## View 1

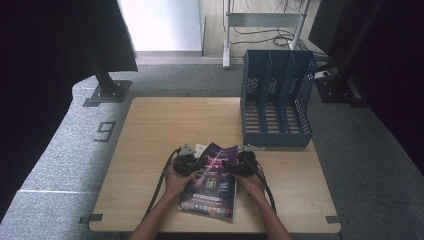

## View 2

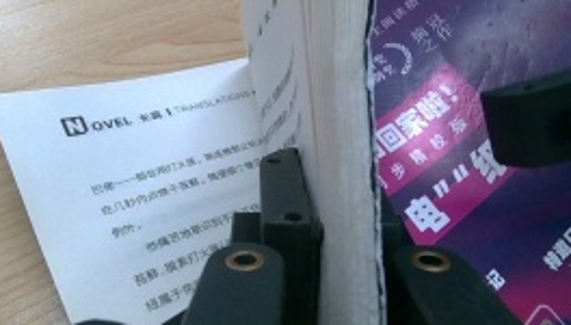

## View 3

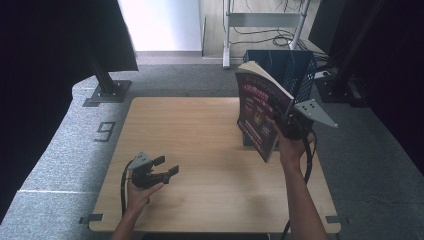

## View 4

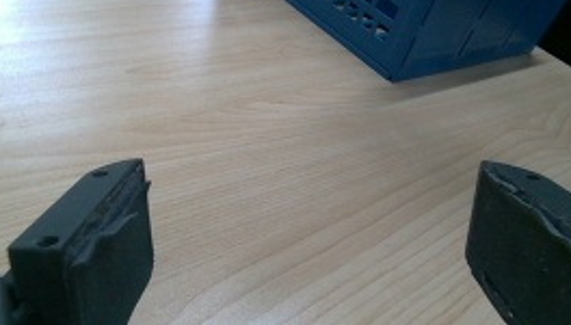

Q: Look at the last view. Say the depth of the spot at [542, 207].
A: 8.3 cm.
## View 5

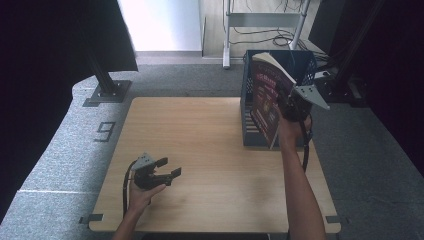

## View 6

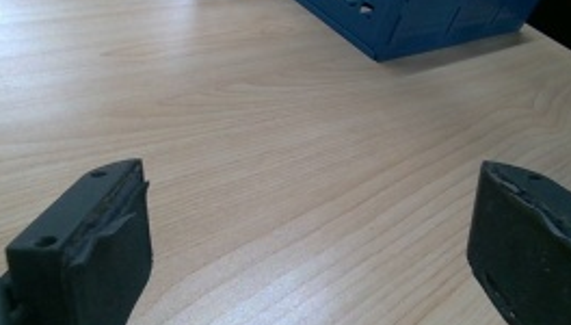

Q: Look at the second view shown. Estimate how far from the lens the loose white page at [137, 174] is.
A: 13.5 cm.
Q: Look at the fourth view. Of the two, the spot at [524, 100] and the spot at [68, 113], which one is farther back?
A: The spot at [524, 100].
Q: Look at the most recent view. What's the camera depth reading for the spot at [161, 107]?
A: 26.5 cm.
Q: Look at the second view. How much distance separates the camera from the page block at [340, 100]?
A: 7.8 cm.
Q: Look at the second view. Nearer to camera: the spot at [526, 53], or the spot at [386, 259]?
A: The spot at [386, 259].
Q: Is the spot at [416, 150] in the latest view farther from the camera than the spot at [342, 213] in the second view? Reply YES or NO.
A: YES.
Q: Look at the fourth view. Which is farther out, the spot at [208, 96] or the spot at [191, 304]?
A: The spot at [208, 96].
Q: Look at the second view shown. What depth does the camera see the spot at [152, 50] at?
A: 16.9 cm.
